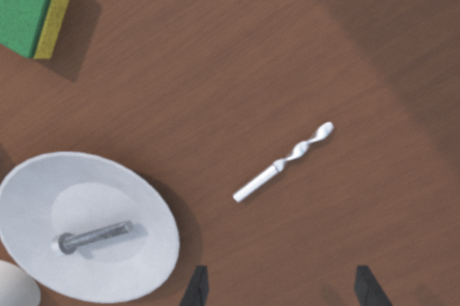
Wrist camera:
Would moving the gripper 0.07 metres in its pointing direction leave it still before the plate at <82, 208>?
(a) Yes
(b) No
(a)
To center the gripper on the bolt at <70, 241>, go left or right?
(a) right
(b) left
(b)
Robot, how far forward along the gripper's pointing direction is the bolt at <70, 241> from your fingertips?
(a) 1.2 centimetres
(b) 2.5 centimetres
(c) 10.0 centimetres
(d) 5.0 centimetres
(c)
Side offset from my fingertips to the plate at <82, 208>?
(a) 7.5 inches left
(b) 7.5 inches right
(a)
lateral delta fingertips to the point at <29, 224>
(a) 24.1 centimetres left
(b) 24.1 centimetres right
(a)
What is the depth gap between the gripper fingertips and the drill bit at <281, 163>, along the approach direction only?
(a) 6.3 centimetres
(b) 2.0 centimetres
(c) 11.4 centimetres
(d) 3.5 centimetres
(c)
